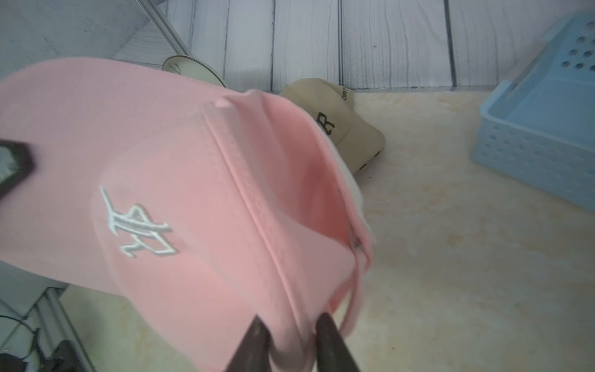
The axial distance from the jaws to the white embroidered logo is 3.7 centimeters.
For a straight-on approach to the white embroidered logo, shift the end effector 9.1 centimeters to the left and 2.3 centimeters up.
